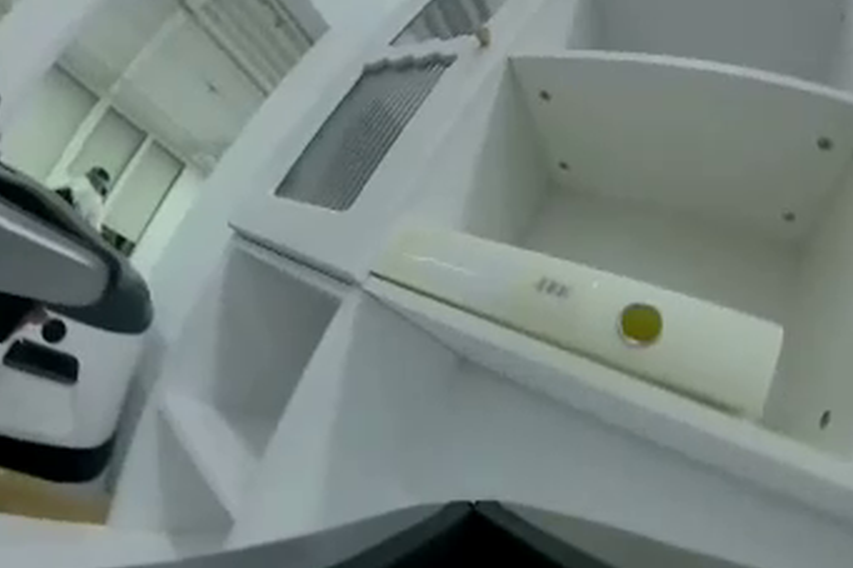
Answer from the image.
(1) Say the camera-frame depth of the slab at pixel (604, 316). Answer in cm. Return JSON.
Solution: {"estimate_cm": 23.1}
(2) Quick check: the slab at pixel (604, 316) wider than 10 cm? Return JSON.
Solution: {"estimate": false}
